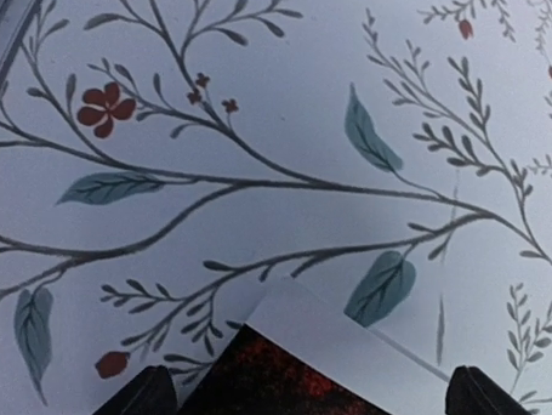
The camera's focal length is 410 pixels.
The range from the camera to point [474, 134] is 0.120 m.
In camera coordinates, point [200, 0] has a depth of 0.111 m.
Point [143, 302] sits 0.103 m from the camera.
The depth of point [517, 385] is 0.116 m.
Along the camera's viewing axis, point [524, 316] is 0.118 m out.
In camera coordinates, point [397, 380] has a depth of 0.111 m.
